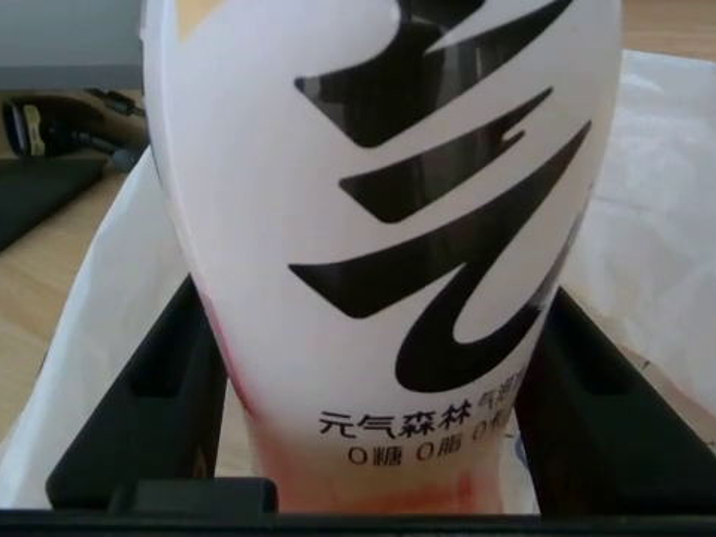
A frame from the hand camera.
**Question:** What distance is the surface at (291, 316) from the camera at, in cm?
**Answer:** About 6.5 centimetres from the camera.

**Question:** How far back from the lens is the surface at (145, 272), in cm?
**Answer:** I'd say 13.9 centimetres.

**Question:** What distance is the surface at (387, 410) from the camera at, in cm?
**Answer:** The depth is 7.3 centimetres.

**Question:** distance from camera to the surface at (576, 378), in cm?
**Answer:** I'd estimate 8.6 centimetres.

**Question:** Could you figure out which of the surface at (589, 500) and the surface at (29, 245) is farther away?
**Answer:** My answer is the surface at (29, 245).

